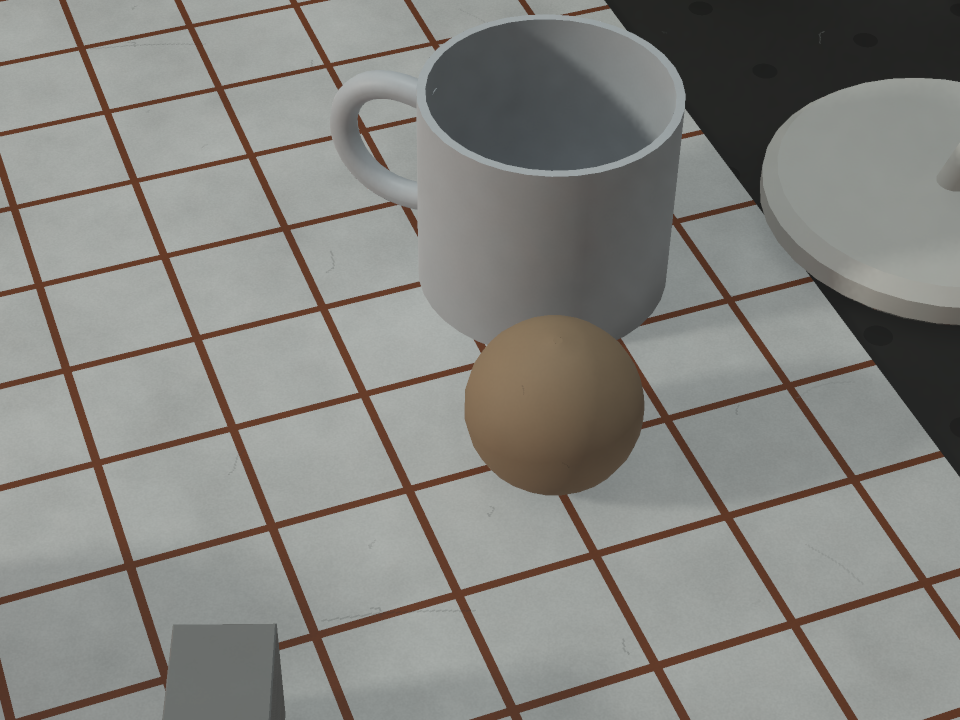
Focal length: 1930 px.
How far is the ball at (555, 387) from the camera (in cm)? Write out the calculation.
True size: about 5.6 cm
Edges: (555, 315), (555, 495)
Size in pixels = 495 - 315 = 180 px
Depth = focal length * true size / size in pixels = 1930 * 5.6 / 180 = 60.0 cm
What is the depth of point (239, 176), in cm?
73.2
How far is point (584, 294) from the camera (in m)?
0.648
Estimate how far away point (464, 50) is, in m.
0.667
